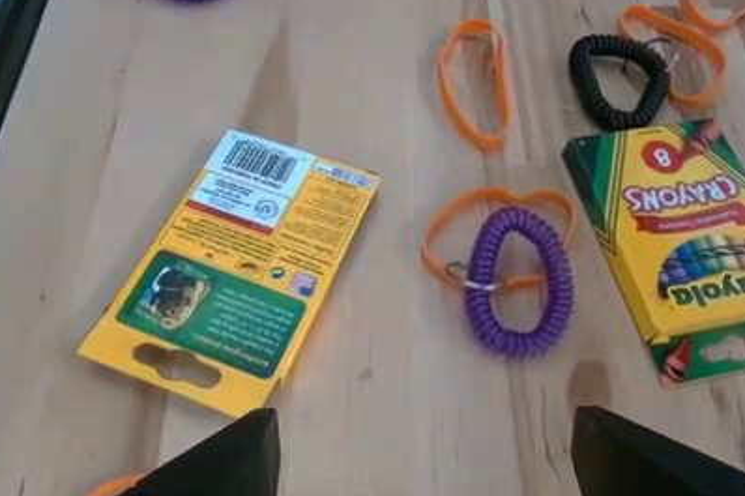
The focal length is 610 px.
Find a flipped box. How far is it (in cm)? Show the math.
Pixel: (231, 272)
Opposite edges: (160, 231), (321, 312)
Size in pixels = √((321 - 160)² + (312 - 231)²) = 180 px
Real size ≈ 7.3 cm
Distance from the camera = focal length · real size / size in pixels = 610 · 7.3 / 180 = 24.7 cm
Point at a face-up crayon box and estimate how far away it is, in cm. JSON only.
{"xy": [714, 257], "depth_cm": 24.0}
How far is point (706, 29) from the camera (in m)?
0.31
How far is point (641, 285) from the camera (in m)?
0.23
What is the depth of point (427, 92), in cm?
28.9
